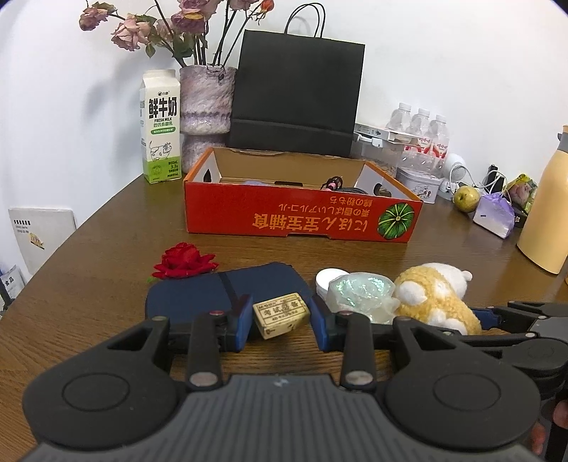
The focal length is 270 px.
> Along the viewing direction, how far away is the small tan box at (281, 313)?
14.7 centimeters
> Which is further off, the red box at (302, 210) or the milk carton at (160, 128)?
the milk carton
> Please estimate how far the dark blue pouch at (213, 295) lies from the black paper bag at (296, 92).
44.1 centimeters
